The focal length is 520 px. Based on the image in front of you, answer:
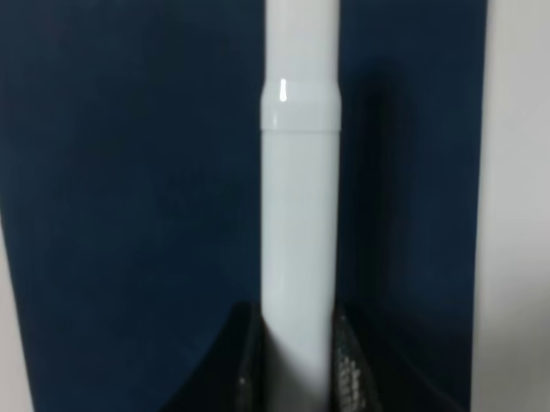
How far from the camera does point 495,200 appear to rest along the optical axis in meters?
0.191

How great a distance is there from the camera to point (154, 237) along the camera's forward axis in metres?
0.171

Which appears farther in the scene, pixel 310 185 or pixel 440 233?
pixel 440 233

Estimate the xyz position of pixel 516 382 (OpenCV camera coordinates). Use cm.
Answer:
(9.4, 6.9, 20.6)

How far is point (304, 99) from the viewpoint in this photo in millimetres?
98

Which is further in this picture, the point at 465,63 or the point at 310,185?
the point at 465,63

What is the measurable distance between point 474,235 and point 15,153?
0.494ft

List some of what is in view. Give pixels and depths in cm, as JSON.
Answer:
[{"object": "white pen", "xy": [299, 214], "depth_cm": 10.0}]

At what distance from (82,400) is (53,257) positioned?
5.2cm

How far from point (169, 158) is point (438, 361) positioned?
4.64 inches

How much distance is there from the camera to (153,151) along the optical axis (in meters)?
0.165

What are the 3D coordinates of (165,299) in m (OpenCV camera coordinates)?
(-0.037, 0.031, 0.176)

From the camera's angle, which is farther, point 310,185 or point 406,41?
point 406,41

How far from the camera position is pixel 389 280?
17.7cm

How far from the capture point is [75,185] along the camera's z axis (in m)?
0.167

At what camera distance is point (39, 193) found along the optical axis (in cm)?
16.7

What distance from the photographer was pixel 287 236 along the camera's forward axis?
0.331 ft
